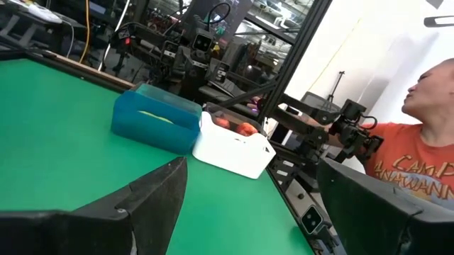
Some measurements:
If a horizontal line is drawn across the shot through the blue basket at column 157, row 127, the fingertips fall below it.
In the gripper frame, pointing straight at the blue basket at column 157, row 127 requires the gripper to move down.
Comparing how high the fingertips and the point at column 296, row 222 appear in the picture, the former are higher.
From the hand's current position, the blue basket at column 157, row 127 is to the left.
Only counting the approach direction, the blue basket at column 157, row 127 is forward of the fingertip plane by 349 millimeters.
